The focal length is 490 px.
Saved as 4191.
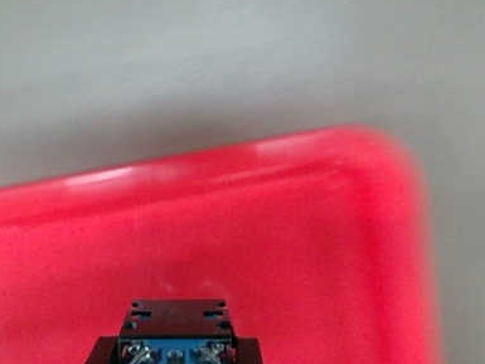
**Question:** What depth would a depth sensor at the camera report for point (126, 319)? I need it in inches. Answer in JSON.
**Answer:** {"result_in": 5.9}

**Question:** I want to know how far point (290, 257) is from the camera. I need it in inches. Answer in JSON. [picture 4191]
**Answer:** {"result_in": 9.7}

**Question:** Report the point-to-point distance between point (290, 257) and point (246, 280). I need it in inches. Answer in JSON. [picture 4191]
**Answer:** {"result_in": 1.0}

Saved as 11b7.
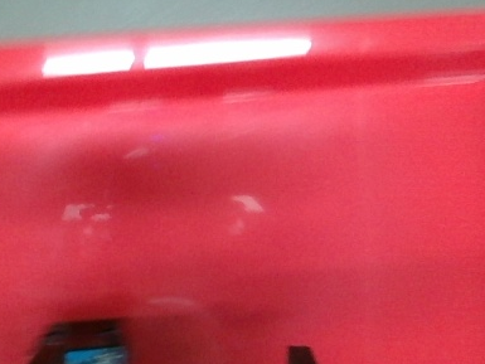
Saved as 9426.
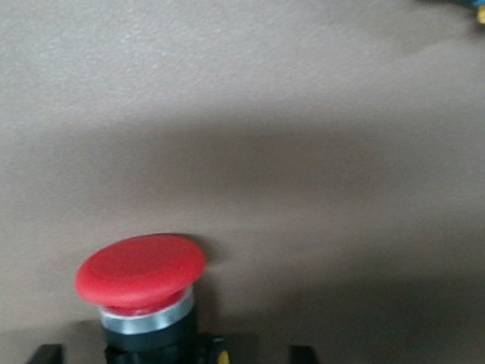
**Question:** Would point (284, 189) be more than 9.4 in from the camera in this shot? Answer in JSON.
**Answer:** {"result": false}

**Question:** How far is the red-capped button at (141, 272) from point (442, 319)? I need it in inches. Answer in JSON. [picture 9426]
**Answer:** {"result_in": 4.2}

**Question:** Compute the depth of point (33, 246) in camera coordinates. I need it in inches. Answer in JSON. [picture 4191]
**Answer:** {"result_in": 9.1}

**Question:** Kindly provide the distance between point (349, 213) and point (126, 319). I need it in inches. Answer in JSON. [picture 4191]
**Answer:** {"result_in": 5.2}

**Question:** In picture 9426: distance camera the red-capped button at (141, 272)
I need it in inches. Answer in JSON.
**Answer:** {"result_in": 5.5}

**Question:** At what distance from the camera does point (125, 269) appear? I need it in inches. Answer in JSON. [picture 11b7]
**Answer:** {"result_in": 8.2}

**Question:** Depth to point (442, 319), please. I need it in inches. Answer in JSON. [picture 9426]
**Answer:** {"result_in": 6.9}

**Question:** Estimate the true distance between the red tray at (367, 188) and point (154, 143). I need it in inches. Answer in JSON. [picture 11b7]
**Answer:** {"result_in": 3.8}

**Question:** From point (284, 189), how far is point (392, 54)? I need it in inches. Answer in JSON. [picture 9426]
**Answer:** {"result_in": 2.1}

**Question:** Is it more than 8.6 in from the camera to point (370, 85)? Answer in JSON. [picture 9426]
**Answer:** {"result": false}

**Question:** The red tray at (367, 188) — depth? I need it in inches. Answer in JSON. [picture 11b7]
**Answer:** {"result_in": 8.7}

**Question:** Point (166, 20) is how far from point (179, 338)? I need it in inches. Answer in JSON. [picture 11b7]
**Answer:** {"result_in": 5.4}

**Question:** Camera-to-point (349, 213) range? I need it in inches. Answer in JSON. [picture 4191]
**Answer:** {"result_in": 9.5}

